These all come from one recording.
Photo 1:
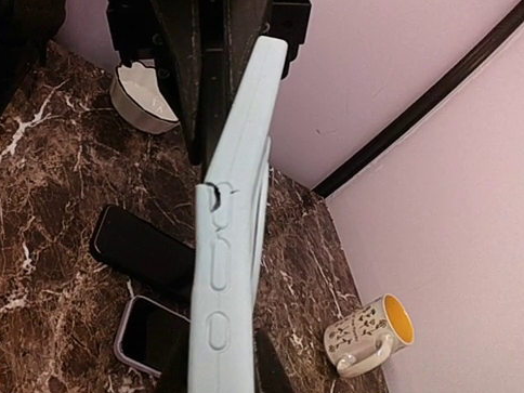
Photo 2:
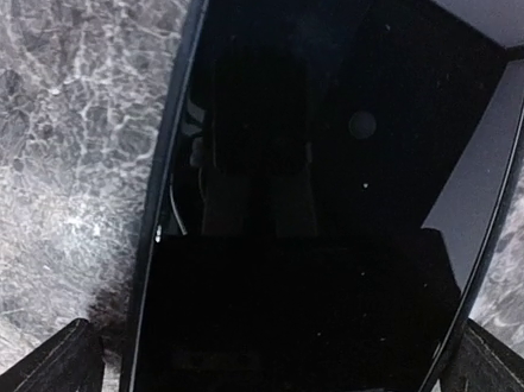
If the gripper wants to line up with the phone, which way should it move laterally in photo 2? right
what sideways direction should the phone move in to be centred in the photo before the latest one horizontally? right
